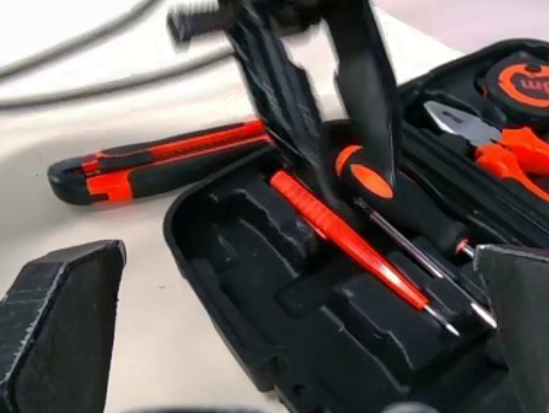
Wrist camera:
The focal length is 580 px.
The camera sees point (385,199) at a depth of 28.2 centimeters.
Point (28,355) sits 6.0 centimeters from the camera.
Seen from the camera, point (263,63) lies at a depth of 25.3 centimeters.
